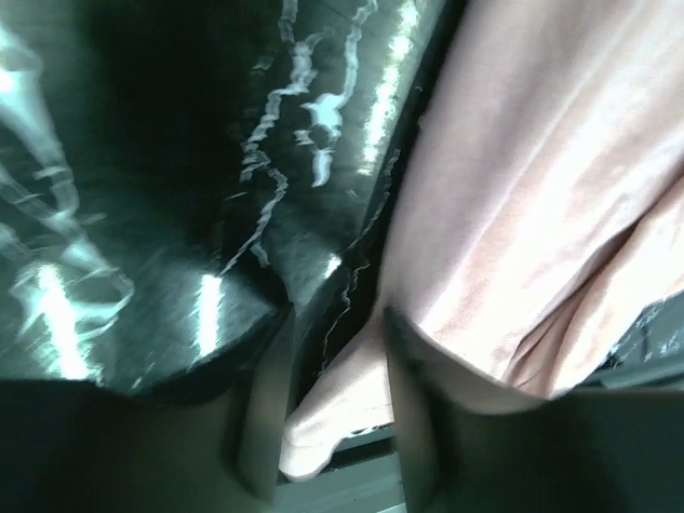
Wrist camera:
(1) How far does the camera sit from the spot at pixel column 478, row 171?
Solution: ~124 mm
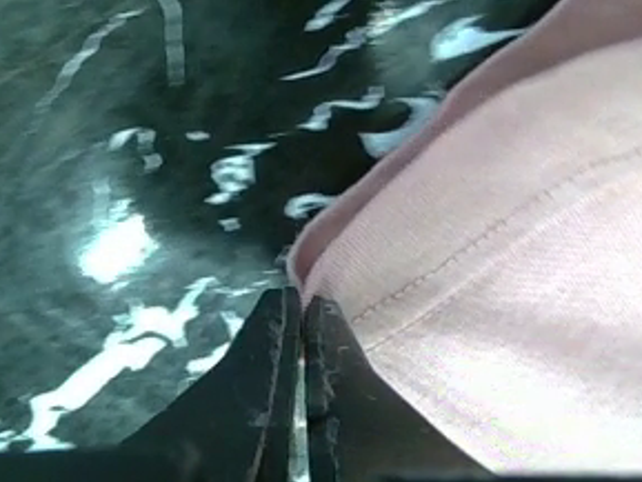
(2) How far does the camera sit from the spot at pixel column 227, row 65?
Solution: ~141 mm
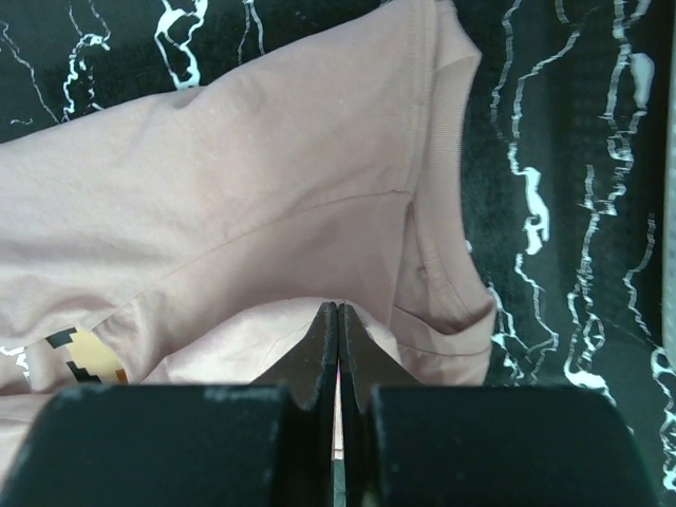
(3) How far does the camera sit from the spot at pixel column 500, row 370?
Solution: ~278 mm
